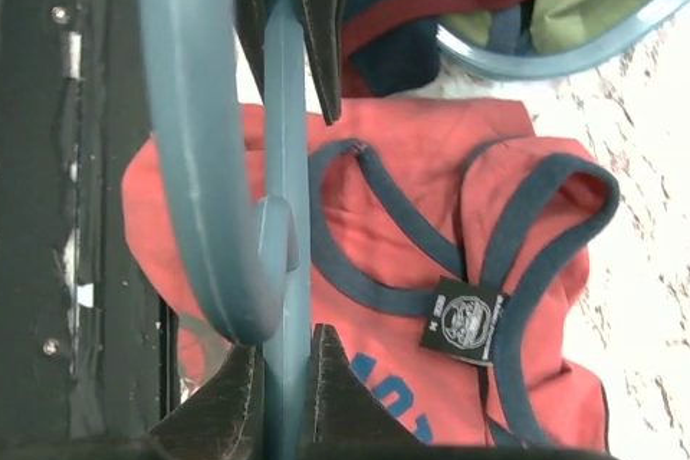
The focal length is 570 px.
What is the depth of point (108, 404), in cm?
37.7
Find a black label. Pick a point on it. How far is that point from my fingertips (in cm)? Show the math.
Where the fingertips would meet: pixel (294, 338), depth: about 14.9 cm
Black label: pixel (465, 309), depth: about 28.4 cm
Forward = object depth - fingertip depth = 28.4 - 14.9 = 13.5 cm
Right of the fingertips: about 8.0 cm
Down from the fingertips: about 0.4 cm
Distance = sqrt(forward^2 + right^2 + down^2) = sqrt(13.5^2 + 8.0^2 + 0.4^2) = 15.7 cm
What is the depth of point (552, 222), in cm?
28.9
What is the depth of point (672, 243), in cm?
35.4
